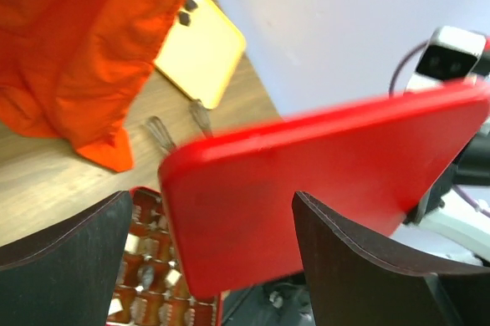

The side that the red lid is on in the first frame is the right.
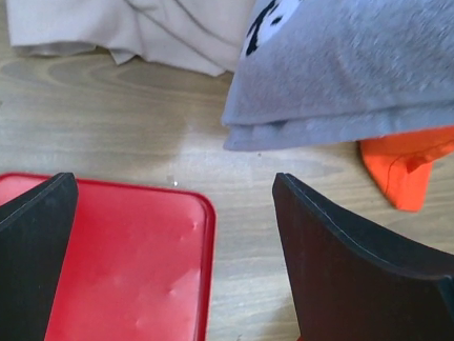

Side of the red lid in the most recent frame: left.
